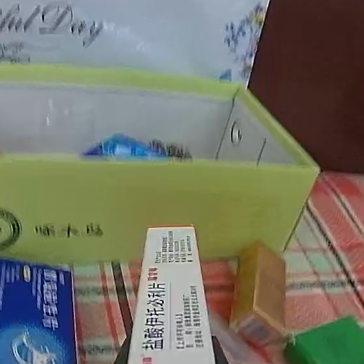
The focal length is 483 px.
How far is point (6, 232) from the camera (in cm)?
30.5
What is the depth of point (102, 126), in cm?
44.3
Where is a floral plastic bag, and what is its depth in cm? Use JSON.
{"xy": [10, 6], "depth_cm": 36.1}
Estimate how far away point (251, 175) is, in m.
0.33
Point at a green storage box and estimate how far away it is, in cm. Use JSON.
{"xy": [113, 187], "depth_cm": 30.5}
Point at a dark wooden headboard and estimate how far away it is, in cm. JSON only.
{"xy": [341, 50], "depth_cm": 47.7}
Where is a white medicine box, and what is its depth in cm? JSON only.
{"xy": [171, 310], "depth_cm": 11.9}
